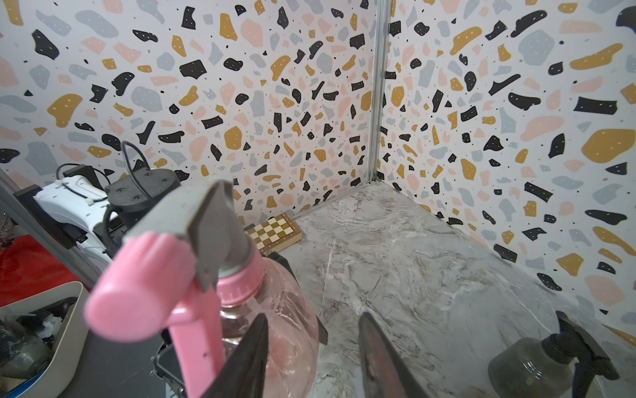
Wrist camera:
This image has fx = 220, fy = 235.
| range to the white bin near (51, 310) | 560 mm |
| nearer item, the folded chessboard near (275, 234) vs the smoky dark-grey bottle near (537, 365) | the smoky dark-grey bottle |
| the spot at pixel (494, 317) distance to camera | 506 mm |
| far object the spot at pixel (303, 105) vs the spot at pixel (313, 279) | the spot at pixel (303, 105) |
